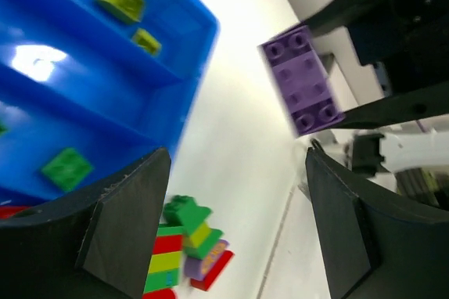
Carrying the green brick seen at x=199, y=253 to the blue tray seen at x=79, y=88 means a horizontal move to the left in the frame.
the on-screen vertical direction for getting the green brick seen at x=199, y=253 to the blue tray seen at x=79, y=88 is up
